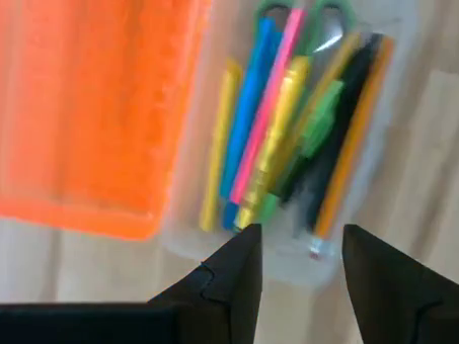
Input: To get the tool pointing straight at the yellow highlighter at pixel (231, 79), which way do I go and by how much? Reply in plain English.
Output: To aim the arm at the yellow highlighter at pixel (231, 79), jog it 44 mm left and 46 mm up.
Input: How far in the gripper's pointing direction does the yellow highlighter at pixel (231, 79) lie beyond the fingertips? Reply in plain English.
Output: Along the gripper's pointing direction, the yellow highlighter at pixel (231, 79) lies ahead of the fingertips by 154 mm.
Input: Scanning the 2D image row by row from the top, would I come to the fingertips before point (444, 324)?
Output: Yes.
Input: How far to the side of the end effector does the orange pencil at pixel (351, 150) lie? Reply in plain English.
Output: The horizontal offset in the image from the tool tip to the orange pencil at pixel (351, 150) is 46 mm right.
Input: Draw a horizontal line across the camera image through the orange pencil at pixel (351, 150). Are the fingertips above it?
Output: No.
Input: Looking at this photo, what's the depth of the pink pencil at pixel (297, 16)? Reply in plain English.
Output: The pink pencil at pixel (297, 16) sits 224 mm from the camera.
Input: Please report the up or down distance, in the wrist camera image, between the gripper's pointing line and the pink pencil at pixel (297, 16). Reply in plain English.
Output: From the hand camera's perspective, the pink pencil at pixel (297, 16) is offset from the gripper centerline by 88 mm up.
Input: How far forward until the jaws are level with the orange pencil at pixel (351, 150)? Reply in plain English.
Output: Along the tool axis, the orange pencil at pixel (351, 150) sits beyond the tool tip by 151 mm.
